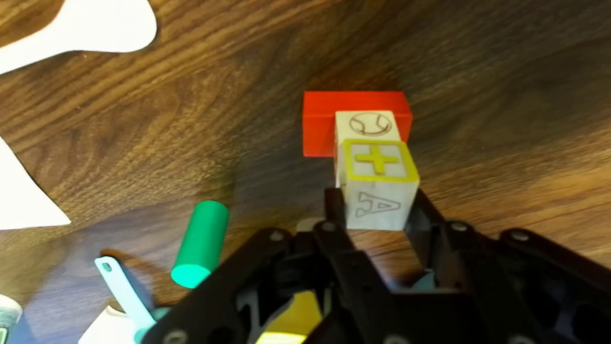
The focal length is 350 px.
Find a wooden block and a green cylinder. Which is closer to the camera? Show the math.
Wooden block: pixel (378, 178), depth: about 14.2 cm
Green cylinder: pixel (198, 256), depth: about 23.4 cm
Compare the depths: 14.2 < 23.4
Closer: wooden block
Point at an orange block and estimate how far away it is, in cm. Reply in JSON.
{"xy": [323, 103], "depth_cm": 19.8}
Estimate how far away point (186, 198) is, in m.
0.272
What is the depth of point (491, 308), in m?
0.079
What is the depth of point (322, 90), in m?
0.210
